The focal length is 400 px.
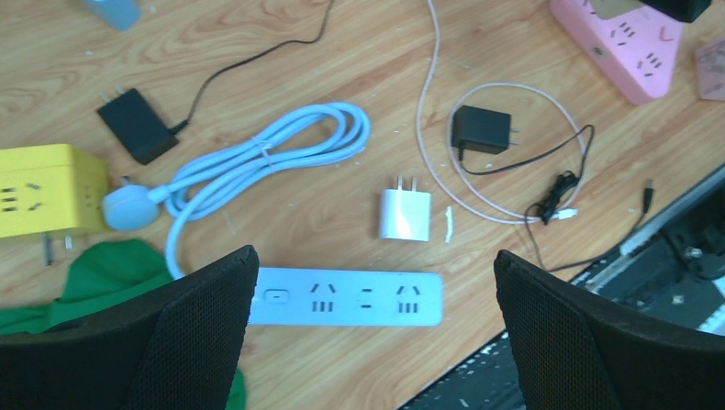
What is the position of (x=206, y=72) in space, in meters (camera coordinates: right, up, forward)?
(-0.136, 0.116, 0.351)

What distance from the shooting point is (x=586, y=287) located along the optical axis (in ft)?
1.259

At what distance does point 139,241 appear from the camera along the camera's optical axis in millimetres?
317

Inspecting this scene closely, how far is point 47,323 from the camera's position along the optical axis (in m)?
0.295

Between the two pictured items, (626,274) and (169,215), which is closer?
(169,215)

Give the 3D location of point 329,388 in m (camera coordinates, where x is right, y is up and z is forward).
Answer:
(-0.028, -0.155, 0.333)

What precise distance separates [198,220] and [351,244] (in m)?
0.130

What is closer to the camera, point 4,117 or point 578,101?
point 4,117

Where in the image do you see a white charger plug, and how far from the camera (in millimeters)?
(406, 214), 334 millimeters

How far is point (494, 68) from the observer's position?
1.299 feet

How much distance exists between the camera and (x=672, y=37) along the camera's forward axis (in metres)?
0.386

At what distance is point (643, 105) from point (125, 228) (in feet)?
1.707

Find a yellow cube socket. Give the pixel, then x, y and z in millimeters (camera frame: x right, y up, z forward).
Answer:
(35, 191), at (-215, 9, 265)

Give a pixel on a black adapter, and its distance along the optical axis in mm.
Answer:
(480,129), 357 mm

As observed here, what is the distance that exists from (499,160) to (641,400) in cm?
34.0

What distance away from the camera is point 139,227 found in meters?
0.322

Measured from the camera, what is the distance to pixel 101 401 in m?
0.069

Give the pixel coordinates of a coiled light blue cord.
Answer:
[255,155]

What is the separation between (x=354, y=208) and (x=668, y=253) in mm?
336

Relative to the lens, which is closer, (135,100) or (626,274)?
(135,100)

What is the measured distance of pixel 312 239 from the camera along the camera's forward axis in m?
0.347

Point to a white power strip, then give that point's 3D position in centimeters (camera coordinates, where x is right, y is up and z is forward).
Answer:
[347,297], at (-1.2, -7.4, 31.8)
